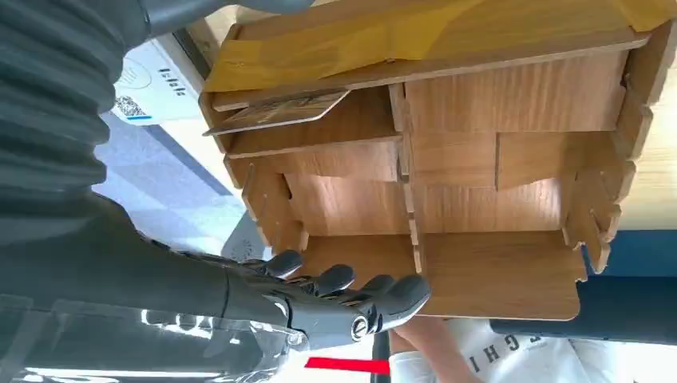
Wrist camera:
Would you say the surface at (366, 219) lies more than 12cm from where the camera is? yes
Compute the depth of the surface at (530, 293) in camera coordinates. about 21.9cm
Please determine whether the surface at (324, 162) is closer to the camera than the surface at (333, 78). no
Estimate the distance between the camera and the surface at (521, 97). about 16.4cm
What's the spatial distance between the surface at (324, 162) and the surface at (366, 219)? about 6.6cm
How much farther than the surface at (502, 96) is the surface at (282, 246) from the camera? about 9.0cm
